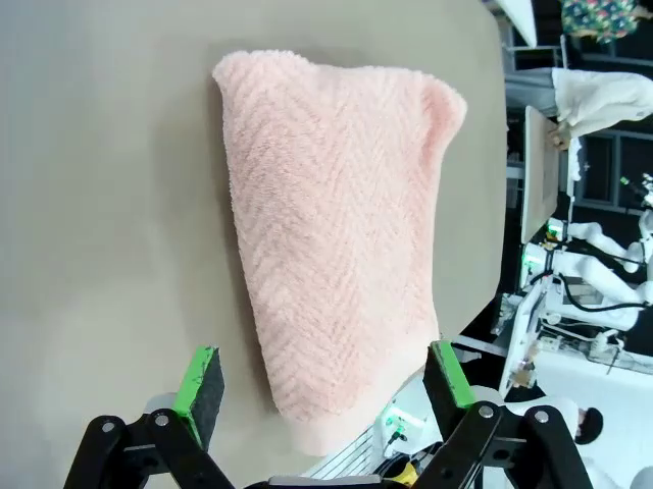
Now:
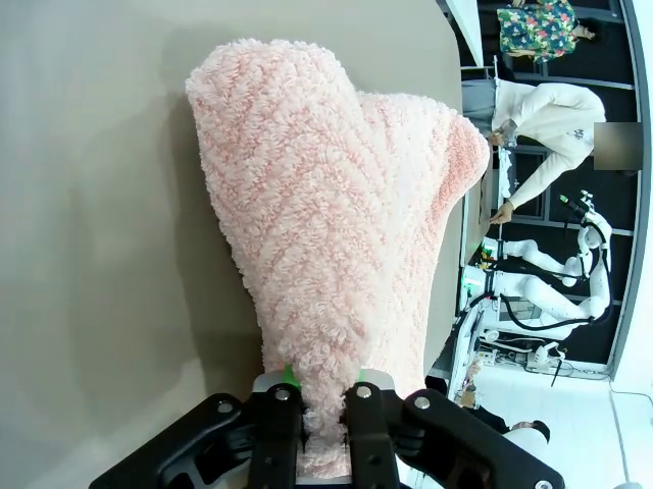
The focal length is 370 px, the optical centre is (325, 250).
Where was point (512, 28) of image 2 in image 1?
[573, 7]
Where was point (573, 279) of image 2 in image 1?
[635, 265]
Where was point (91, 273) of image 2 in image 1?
[184, 181]
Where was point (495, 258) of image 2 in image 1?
[559, 239]
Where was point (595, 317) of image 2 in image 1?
[649, 302]
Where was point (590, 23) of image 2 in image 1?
[648, 3]
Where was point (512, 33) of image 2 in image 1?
[573, 12]
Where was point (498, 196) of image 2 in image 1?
[567, 178]
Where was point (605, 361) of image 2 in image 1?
out of view
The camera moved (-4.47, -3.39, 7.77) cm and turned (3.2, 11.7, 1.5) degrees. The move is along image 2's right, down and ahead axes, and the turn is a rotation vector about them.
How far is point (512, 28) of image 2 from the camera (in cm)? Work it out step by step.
Same point in image 1: (573, 7)
Lens distortion: too large to triangulate
Depth ~ 193.6 cm
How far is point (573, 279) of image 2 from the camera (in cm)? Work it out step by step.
Same point in image 1: (635, 265)
Lens distortion: too large to triangulate
Depth ~ 199.9 cm
